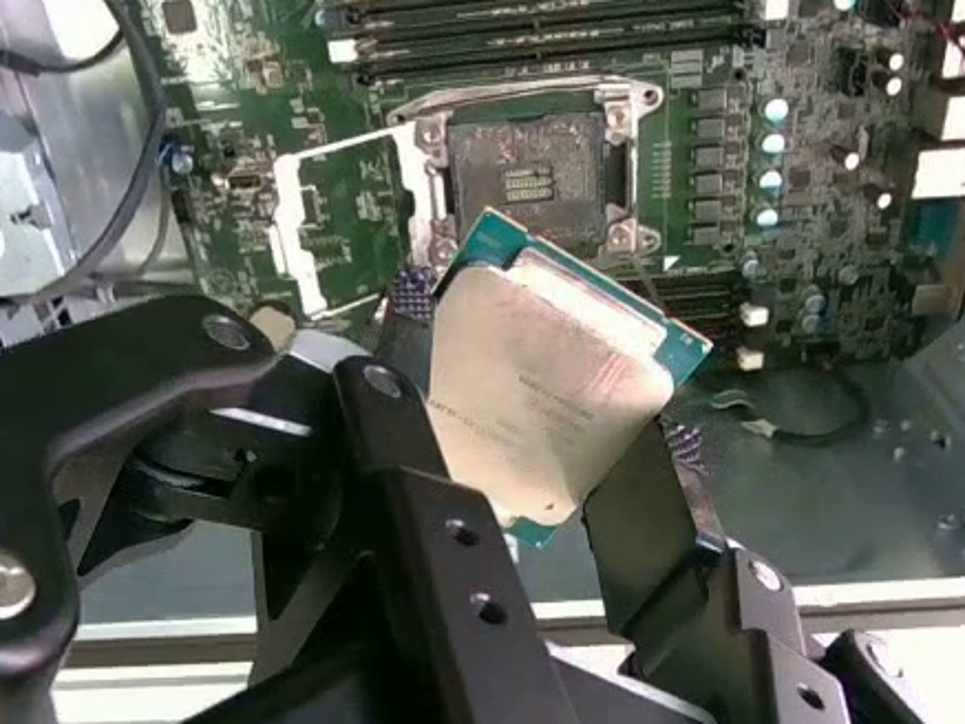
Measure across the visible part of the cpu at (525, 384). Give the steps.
Actual size ~ 3.8 cm
Edge pixels: (431, 325), (625, 447)
Size in the image = sqrt((625 - 431)**2 + (447 - 325)**2) = 229 px
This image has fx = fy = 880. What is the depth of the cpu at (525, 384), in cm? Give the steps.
Distance from the camera = focal length * actual size / size in the image = 880 * 3.8 / 229 = 14.6 cm
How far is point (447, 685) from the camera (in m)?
0.07
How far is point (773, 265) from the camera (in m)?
0.36
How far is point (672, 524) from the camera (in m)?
0.13
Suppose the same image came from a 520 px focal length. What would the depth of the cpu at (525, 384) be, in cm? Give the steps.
Distance from the camera = focal length * actual size / size in the image = 520 * 3.8 / 229 = 8.6 cm
